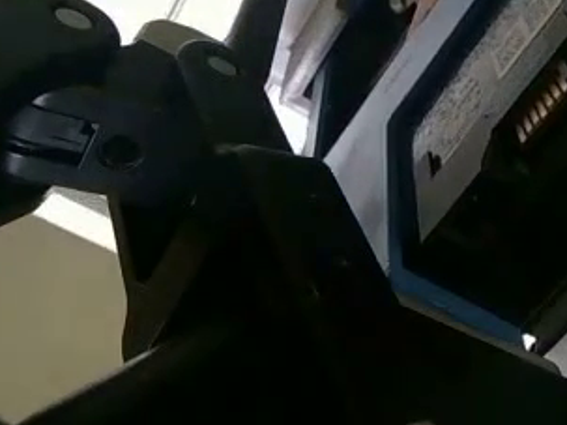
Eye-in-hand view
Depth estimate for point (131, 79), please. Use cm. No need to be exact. 10
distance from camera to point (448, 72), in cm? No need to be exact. 11
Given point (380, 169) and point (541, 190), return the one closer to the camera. point (541, 190)
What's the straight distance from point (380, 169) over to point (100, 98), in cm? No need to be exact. 4
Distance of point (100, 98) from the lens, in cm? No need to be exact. 10
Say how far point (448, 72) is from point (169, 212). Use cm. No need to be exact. 5
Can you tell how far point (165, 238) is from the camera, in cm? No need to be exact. 11
